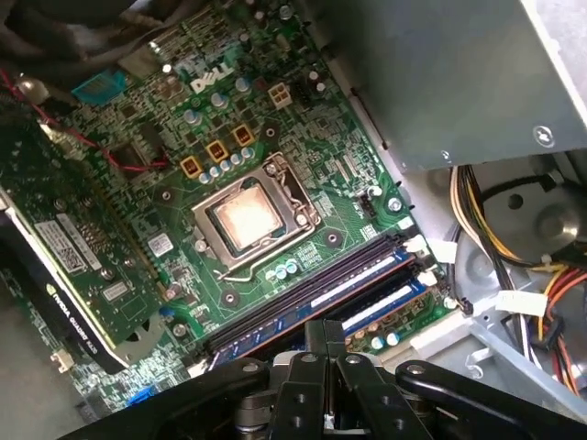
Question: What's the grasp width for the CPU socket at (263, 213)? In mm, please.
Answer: The CPU socket at (263, 213): about 69 millimetres.

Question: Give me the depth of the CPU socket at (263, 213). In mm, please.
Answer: 219 millimetres.

